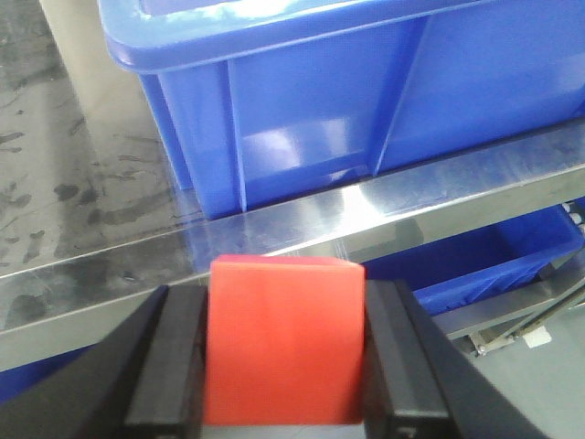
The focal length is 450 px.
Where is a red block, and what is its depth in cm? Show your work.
Pixel: (285, 326)
Endpoints: (208, 339), (363, 344)
Span in the image = √((363 − 208)² + (344 − 339)²) = 155 px
True span ≈ 3.3 cm
Distance = focal length × true span / span in the image = 450 × 3.3 / 155 = 9.6 cm
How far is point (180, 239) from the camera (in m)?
0.294
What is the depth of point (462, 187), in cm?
31.9
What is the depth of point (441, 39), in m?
0.241
